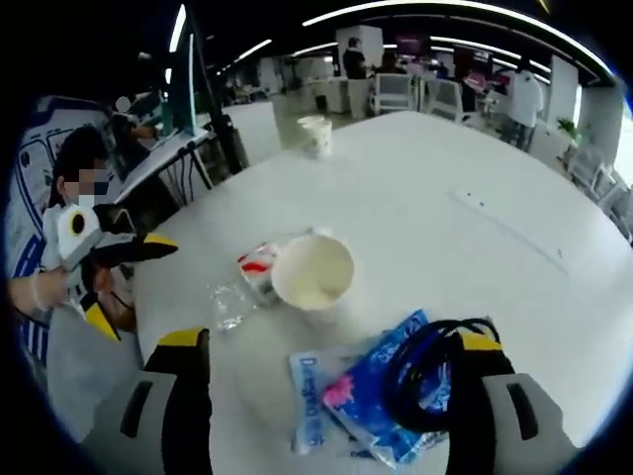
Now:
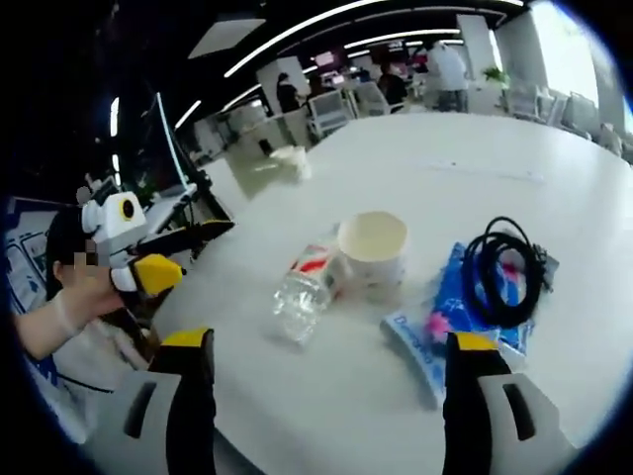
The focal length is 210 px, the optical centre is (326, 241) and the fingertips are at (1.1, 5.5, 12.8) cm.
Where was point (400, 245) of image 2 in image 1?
[334, 294]
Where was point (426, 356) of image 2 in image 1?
[312, 407]
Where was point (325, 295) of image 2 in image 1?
[258, 298]
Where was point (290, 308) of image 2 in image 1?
[224, 296]
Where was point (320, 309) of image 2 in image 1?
[252, 308]
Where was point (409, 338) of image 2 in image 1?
[302, 385]
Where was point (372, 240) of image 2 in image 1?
[313, 276]
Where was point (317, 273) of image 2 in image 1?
[255, 279]
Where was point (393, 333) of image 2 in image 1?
[291, 373]
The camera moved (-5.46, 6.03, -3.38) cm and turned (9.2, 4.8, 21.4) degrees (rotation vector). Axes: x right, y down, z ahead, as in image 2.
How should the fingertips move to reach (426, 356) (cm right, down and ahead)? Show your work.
Same point in image 1: (312, 407)
Lens distortion: too large to triangulate
Depth ≈ 15.0 cm
Right of the camera ≈ 8.9 cm
Down from the camera ≈ 10.2 cm
From the fingertips = (right, down, depth) - fingertips = (8.9, 10.2, 15.0) - (1.1, 5.5, 12.8) = (7.8, 4.7, 2.2) cm
If I closed now, would that point be between the fingertips? no
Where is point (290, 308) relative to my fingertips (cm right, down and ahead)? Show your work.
Same point in image 1: (224, 296)
Lens distortion: too large to triangulate
Depth ≈ 21.1 cm
Right of the camera ≈ -3.8 cm
Down from the camera ≈ 7.0 cm
From the fingertips = (right, down, depth) - fingertips = (-3.8, 7.0, 21.1) - (1.1, 5.5, 12.8) = (-4.9, 1.5, 8.3) cm
If I closed now, would that point be between the fingertips? no
